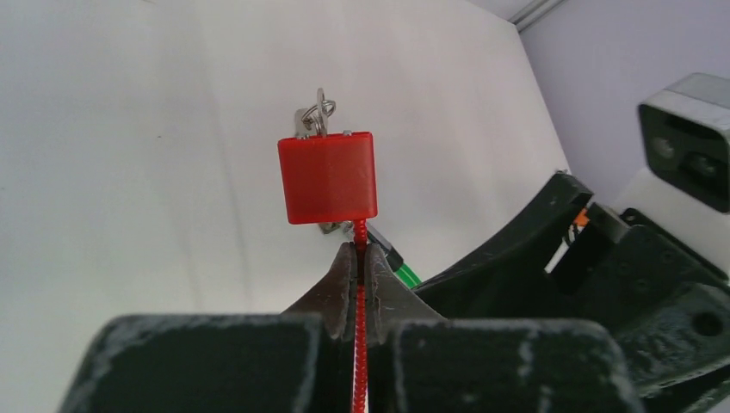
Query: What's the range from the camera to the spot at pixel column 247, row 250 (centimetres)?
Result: Close to 26.7 centimetres.
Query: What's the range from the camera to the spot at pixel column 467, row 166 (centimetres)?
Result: Close to 46.8 centimetres.
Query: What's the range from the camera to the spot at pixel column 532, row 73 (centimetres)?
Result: Close to 69.8 centimetres.
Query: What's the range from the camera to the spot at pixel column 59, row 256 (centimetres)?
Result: Close to 20.2 centimetres.
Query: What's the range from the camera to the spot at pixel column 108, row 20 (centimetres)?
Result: Close to 25.8 centimetres.
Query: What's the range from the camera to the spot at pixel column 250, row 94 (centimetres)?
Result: Close to 30.9 centimetres.
